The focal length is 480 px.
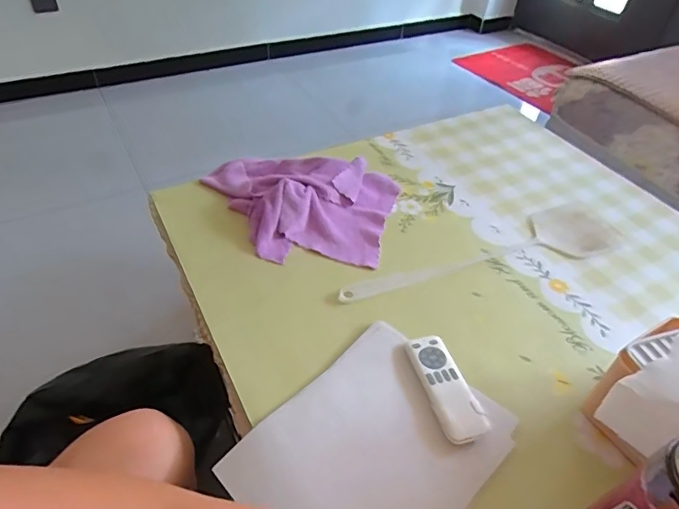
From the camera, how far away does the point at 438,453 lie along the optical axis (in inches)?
18.90

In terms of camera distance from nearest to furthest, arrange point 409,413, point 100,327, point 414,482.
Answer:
point 414,482 → point 409,413 → point 100,327

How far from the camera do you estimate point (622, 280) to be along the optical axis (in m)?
0.690

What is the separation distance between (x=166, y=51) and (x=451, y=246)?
170.2 centimetres

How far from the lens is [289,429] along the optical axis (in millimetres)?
486

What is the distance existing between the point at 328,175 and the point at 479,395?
38.9 centimetres

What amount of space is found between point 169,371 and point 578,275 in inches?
27.23

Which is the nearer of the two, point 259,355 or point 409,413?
point 409,413

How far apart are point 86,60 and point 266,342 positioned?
5.962 ft

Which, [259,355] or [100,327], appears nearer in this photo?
[259,355]

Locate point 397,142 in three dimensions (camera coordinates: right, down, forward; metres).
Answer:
(0.109, -0.214, 0.926)

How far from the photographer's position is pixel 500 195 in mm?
823

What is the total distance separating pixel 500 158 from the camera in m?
0.906

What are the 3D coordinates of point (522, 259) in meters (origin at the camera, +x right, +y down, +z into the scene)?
(0.267, 0.008, 0.715)

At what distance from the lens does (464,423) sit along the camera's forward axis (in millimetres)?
495

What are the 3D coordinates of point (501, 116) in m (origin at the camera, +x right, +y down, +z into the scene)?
(0.357, -0.305, 1.078)

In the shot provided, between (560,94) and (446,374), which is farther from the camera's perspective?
(560,94)

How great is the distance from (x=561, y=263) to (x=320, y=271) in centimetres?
35.2

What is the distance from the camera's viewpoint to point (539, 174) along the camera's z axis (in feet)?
2.856

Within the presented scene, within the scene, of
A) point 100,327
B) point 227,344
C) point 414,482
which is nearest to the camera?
point 414,482

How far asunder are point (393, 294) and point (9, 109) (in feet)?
6.202

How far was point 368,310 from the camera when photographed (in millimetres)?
630

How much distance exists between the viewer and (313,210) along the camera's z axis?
72.2cm
